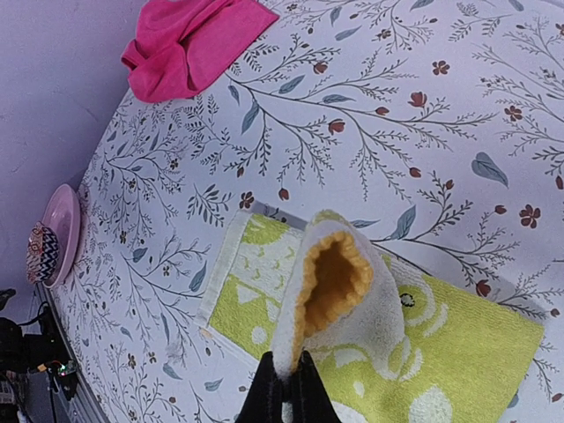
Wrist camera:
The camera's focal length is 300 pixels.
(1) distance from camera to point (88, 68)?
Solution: The estimated depth of point (88, 68) from the camera is 0.458 m.
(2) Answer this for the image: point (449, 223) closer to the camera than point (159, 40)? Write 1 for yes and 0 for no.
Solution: 1
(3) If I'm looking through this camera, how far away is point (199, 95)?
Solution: Point (199, 95) appears at a camera distance of 0.358 m.
